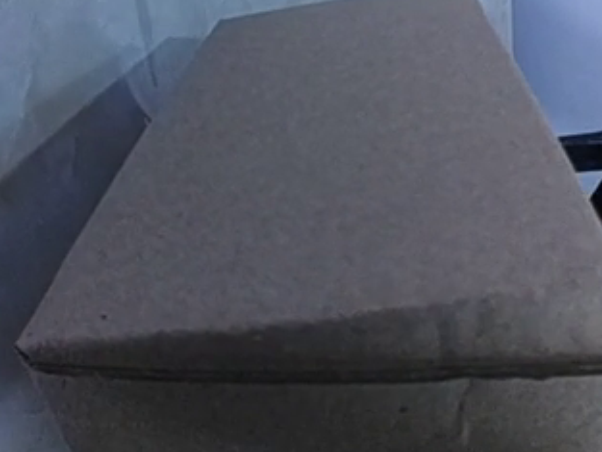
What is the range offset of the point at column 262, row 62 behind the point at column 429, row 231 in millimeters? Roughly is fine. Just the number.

54

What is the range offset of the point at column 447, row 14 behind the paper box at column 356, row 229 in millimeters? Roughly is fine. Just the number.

60

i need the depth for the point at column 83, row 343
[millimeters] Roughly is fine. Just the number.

64

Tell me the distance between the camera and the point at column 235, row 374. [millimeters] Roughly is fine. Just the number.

64

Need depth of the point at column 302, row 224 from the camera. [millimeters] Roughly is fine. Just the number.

75

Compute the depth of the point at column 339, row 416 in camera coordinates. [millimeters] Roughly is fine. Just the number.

64

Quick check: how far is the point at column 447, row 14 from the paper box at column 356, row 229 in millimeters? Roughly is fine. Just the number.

78

